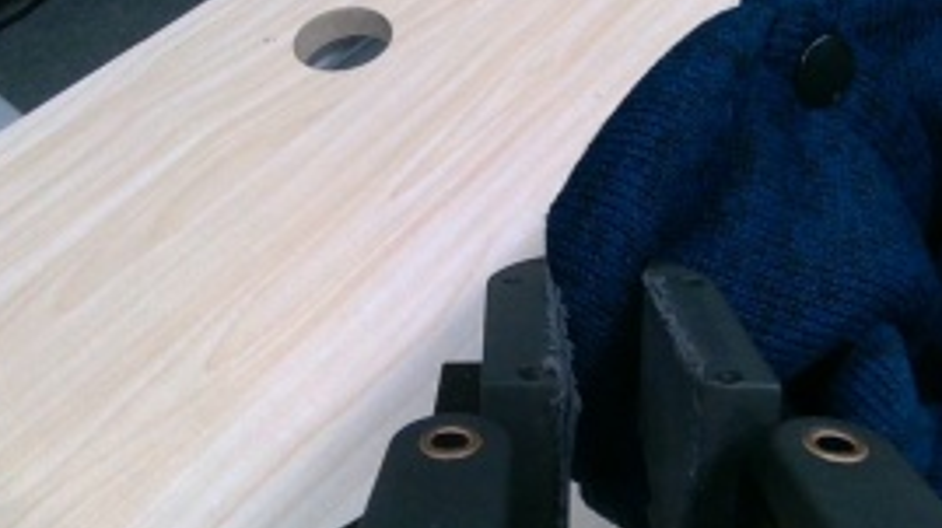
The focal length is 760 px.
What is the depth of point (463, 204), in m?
0.316
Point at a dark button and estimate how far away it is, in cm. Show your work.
Location: (828, 68)
Edge pixels: (824, 36), (824, 106)
Apparent size = 106 - 36 = 70 px
True size ≈ 1.1 cm
Depth = focal length * true size / apparent size = 760 * 1.1 / 70 = 11.9 cm
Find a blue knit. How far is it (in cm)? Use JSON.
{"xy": [912, 257], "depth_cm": 10.9}
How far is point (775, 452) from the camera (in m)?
0.069
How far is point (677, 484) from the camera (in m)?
0.078
